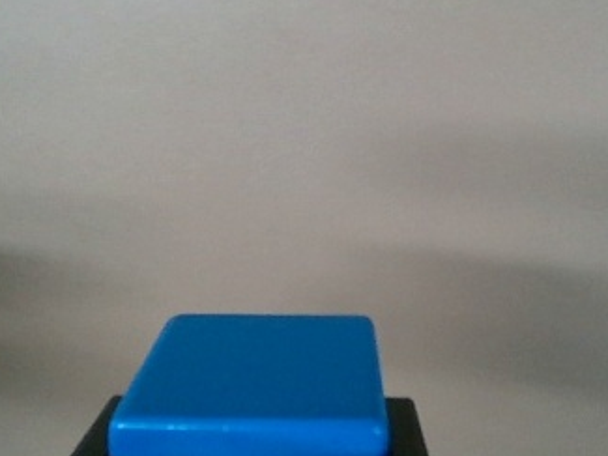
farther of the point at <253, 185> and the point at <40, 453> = point at <40, 453>
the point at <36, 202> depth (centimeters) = 36.8
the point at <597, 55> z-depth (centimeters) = 30.8
